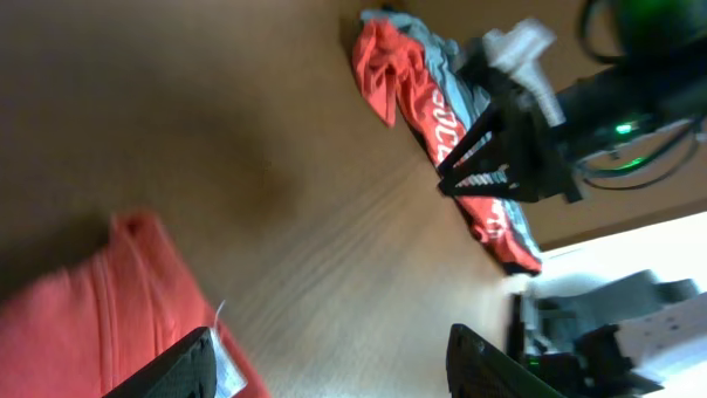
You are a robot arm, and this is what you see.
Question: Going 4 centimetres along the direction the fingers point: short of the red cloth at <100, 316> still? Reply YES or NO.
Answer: YES

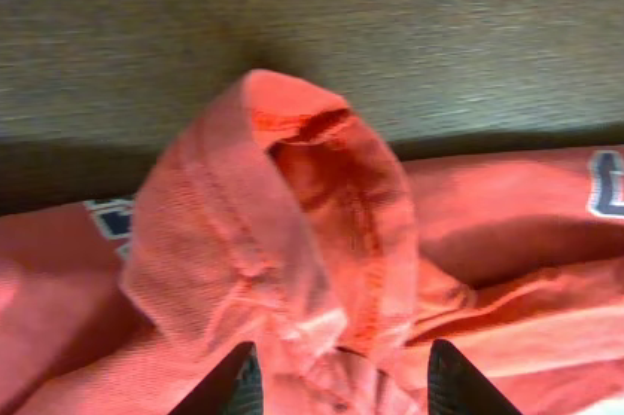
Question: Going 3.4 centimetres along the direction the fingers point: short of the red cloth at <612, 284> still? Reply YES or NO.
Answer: YES

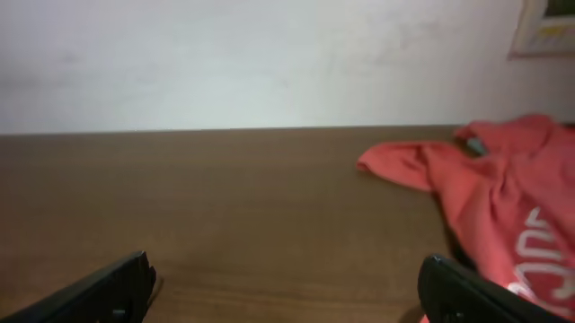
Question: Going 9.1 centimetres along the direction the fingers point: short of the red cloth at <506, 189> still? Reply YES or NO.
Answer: YES

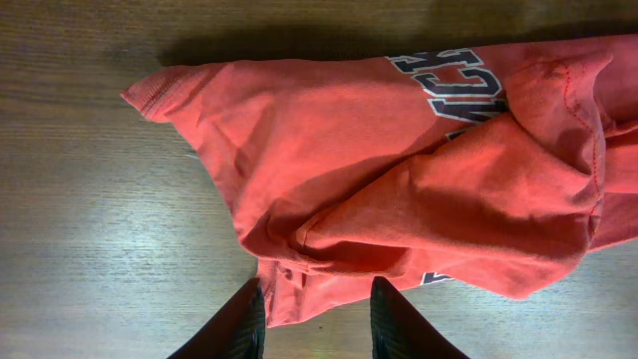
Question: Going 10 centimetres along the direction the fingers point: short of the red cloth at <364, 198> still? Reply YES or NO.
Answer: NO

